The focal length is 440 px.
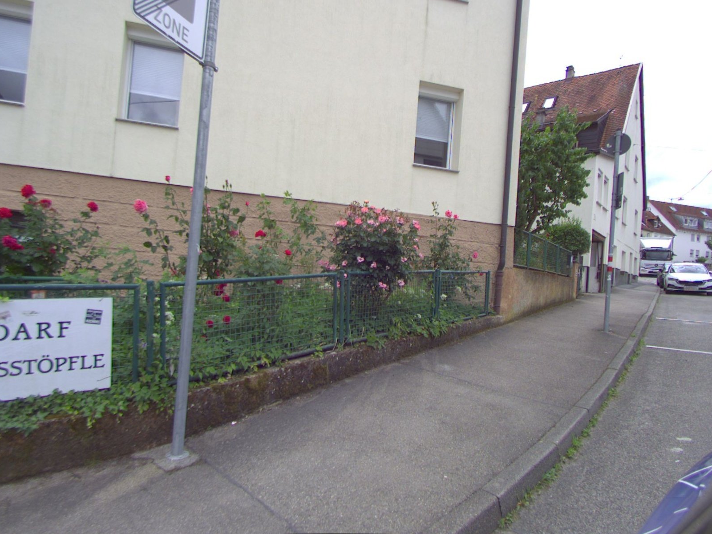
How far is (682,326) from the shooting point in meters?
10.1

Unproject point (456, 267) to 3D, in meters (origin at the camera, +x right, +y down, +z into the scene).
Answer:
(1.57, 0.00, 6.97)

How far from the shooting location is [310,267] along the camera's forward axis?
678cm

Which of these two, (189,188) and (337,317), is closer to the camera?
(337,317)

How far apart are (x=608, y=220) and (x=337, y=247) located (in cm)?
1987

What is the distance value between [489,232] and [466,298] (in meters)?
1.27

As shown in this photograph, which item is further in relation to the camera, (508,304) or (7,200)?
(508,304)

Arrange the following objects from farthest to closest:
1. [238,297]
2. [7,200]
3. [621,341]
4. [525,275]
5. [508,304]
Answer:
[525,275] → [508,304] → [621,341] → [7,200] → [238,297]

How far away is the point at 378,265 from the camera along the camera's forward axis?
507 cm

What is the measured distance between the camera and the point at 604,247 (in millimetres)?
21325

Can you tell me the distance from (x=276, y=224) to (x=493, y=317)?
4.15 meters

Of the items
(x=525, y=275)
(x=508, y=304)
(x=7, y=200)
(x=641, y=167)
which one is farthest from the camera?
(x=641, y=167)

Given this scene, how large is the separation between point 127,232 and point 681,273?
2366cm

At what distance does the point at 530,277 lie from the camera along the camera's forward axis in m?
9.24

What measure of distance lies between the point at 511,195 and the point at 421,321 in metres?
3.76

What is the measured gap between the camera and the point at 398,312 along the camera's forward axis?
226 inches

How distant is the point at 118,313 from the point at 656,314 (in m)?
13.2

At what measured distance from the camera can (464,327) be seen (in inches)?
267

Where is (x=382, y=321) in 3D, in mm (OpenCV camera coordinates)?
(312, 617, 5273)

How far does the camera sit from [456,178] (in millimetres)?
8066

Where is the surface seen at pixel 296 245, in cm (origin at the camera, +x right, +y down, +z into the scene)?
(-87, -30, 638)

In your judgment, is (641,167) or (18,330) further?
(641,167)

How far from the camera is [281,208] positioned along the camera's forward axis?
7210mm
